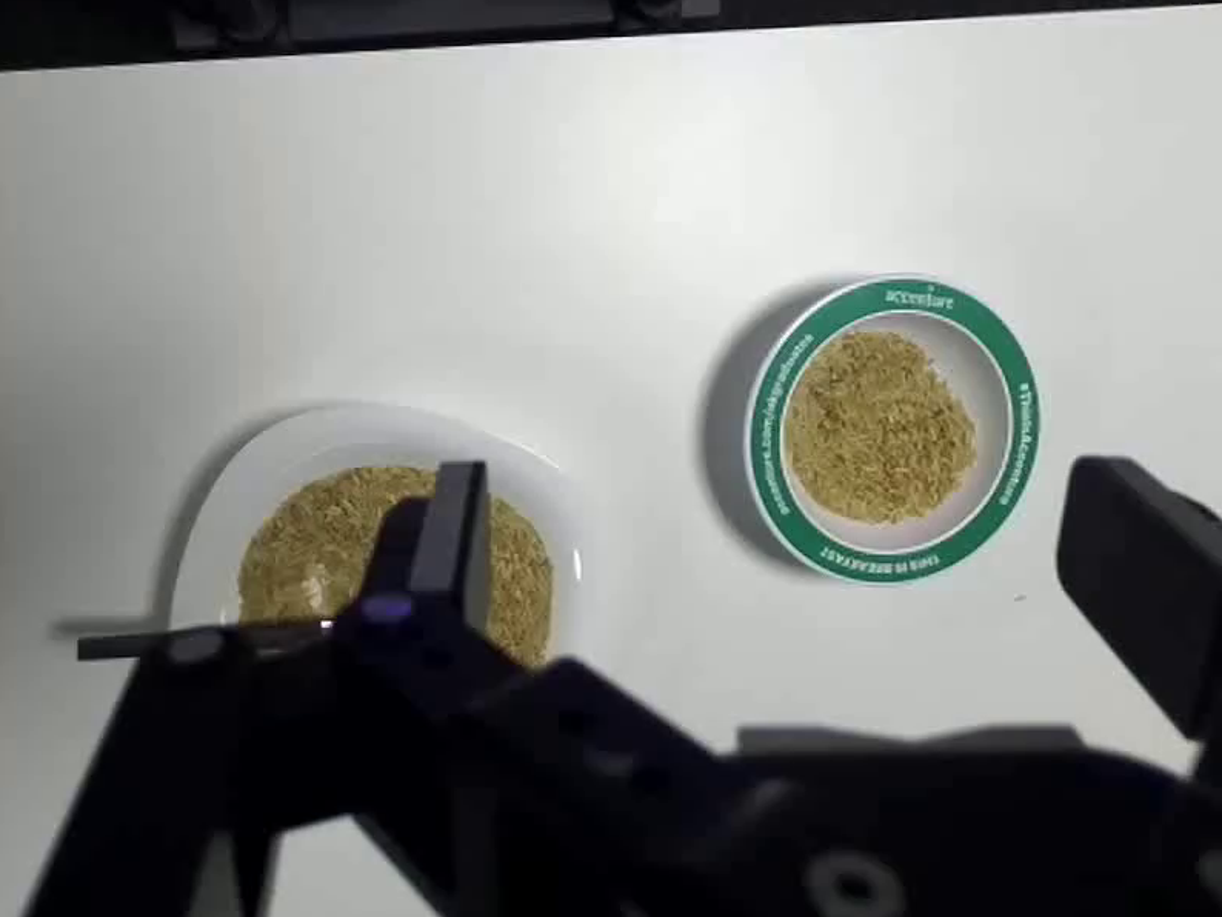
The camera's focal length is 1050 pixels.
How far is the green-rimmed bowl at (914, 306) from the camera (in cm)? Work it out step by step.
Real size ≈ 16.3 cm
Edges: (892, 276), (892, 582)
Size in pixels = 582 - 276 = 306 px
Depth = focal length × real size / size in pixels = 1050 × 16.3 / 306 = 55.9 cm
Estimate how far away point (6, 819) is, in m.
0.546
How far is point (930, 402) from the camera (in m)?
0.584
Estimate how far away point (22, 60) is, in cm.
120.6
